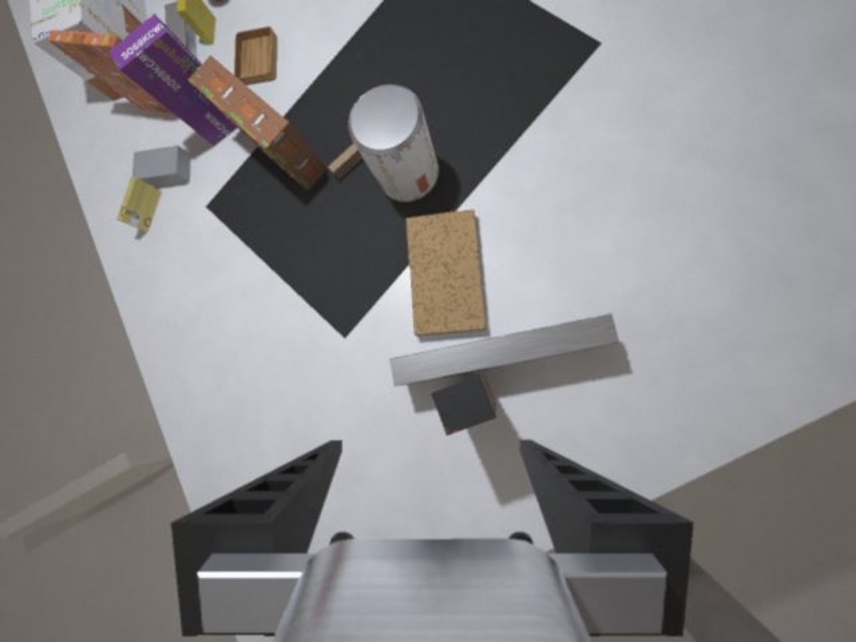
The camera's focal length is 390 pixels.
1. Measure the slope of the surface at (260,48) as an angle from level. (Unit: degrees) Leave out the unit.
0
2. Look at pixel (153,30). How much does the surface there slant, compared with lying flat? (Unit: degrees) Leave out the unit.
1
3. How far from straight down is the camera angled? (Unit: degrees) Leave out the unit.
12
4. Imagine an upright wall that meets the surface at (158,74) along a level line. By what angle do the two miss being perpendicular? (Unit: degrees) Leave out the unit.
90
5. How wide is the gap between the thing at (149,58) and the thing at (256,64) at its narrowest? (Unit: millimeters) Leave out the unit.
27
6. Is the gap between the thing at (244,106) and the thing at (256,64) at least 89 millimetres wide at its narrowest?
Nope
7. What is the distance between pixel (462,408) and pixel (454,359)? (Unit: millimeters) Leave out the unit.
89
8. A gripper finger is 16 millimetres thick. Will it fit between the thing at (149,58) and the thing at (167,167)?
Yep
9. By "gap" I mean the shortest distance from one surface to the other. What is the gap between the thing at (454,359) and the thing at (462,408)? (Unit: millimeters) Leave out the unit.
5
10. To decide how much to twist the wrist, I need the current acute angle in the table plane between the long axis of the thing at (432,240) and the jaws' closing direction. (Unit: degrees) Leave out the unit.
86
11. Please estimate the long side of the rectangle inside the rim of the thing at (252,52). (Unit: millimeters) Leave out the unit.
68
